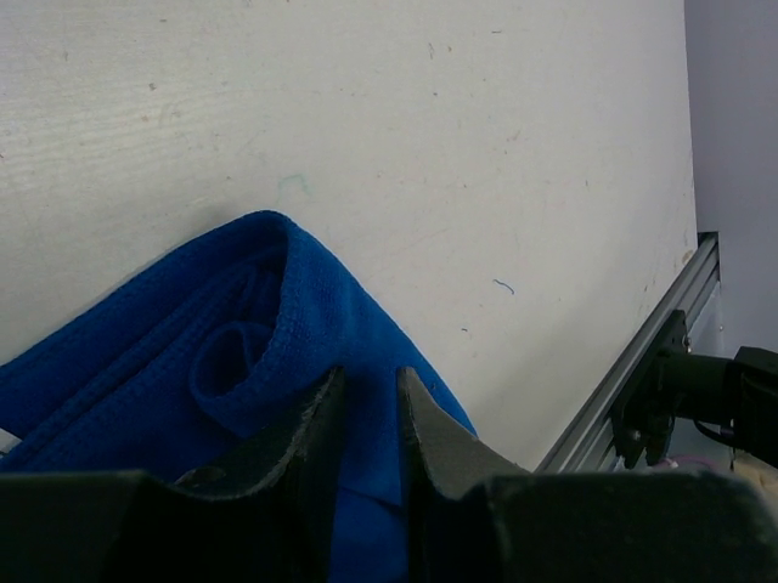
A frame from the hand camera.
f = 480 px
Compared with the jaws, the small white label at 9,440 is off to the left.
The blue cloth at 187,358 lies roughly 5 cm from the fingertips.
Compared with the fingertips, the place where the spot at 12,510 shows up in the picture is lower.
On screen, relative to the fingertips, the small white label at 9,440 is lower.
